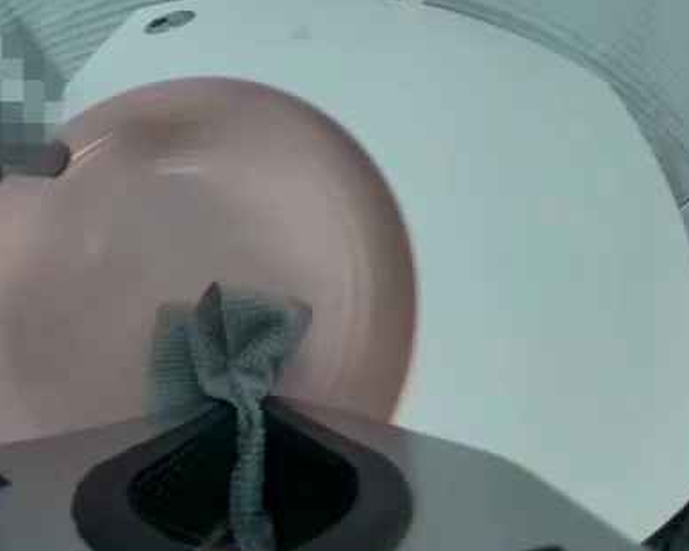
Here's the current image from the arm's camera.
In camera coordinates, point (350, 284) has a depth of 13.4 centimetres.
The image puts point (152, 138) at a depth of 12.8 centimetres.
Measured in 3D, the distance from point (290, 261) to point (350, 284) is 3.2 centimetres.
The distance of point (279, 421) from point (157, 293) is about 8.9 centimetres.
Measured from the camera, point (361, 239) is 13.8 centimetres away.
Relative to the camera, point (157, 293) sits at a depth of 11.6 centimetres.
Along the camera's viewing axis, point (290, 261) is 13.2 centimetres out.
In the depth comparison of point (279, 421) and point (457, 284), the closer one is point (279, 421).
